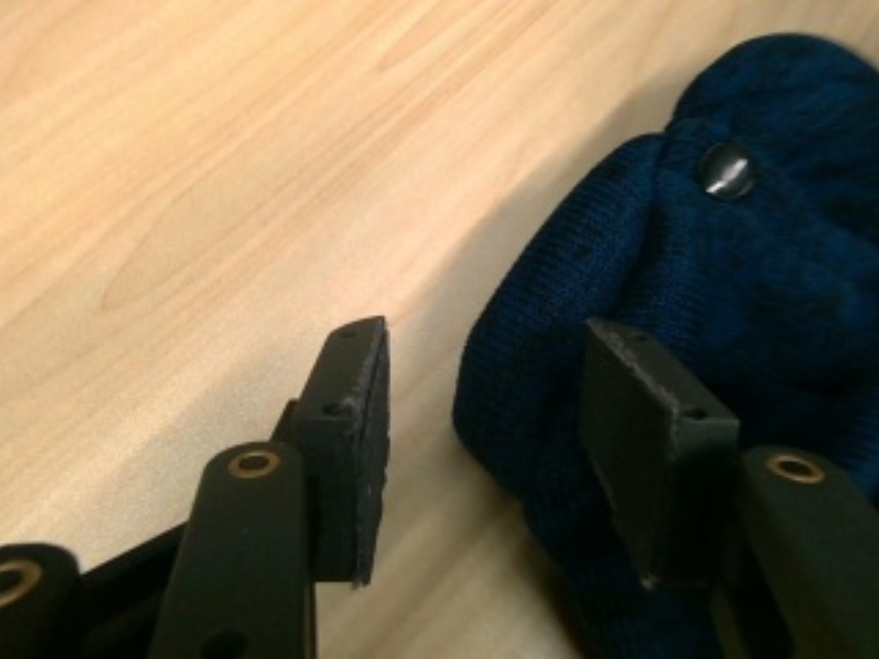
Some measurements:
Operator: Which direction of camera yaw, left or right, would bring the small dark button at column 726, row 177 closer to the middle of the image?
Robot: Right.
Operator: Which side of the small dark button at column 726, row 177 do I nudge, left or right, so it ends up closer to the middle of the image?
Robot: Right.
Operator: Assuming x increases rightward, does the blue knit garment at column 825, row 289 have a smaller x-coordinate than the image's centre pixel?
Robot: No.
